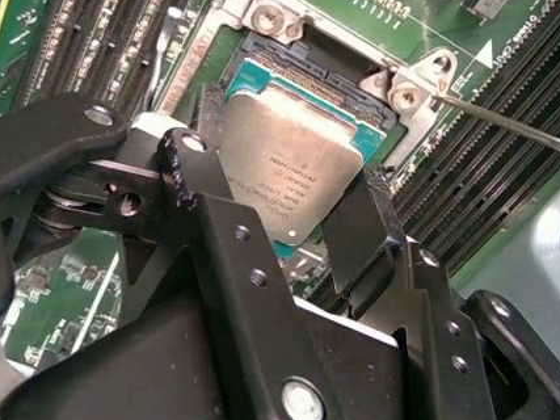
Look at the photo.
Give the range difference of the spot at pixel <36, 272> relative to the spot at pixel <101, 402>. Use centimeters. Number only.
13.3
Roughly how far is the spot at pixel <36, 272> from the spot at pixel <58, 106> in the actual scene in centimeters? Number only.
11.5
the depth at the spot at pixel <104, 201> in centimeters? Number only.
10.1
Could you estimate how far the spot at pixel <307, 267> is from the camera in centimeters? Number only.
18.8
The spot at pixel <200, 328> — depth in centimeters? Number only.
7.3
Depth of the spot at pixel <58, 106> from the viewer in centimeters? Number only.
9.5
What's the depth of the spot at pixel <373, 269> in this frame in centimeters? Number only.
12.4
